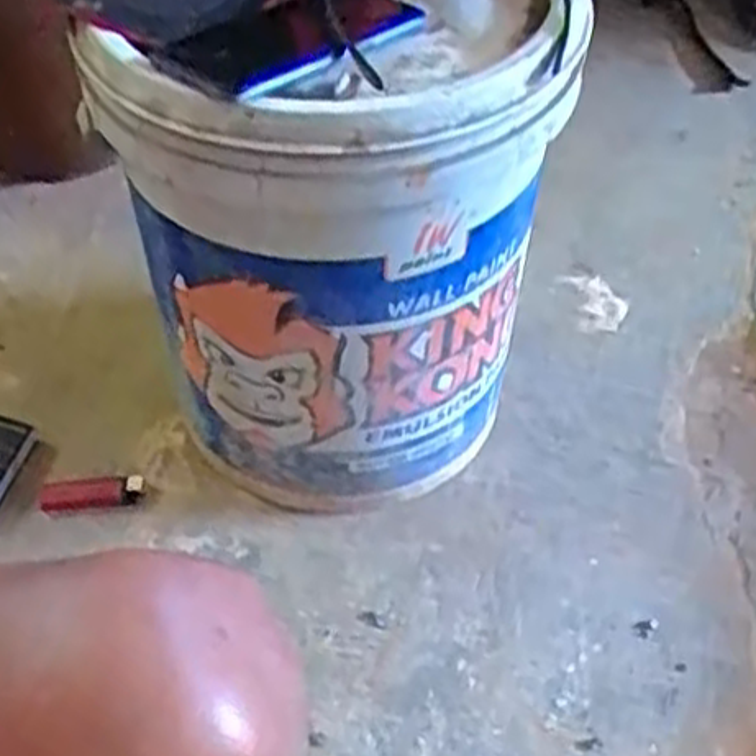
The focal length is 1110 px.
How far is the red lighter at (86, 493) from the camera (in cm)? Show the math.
Opposite edges: (39, 498), (146, 488)
Physical size ≈ 8.5 cm
Size in the image = √((146 - 39)² + (498 - 488)²) = 107 px
Depth = focal length · physical size / size in the image = 1110 · 8.5 / 107 = 88.2 cm
